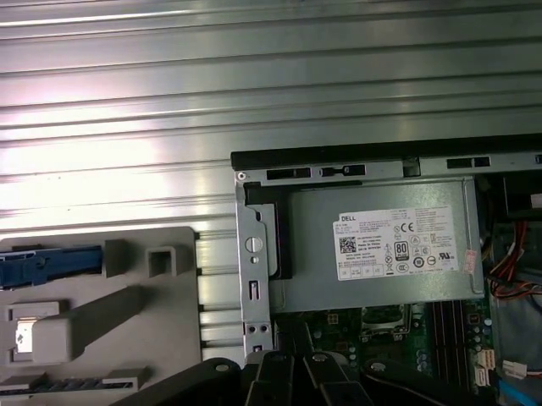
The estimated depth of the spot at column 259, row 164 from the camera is 8 inches.
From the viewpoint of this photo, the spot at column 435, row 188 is 8 inches away.
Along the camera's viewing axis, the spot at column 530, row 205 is 9 inches out.
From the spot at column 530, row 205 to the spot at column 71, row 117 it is 17 inches.
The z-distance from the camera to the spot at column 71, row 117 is 15 inches.
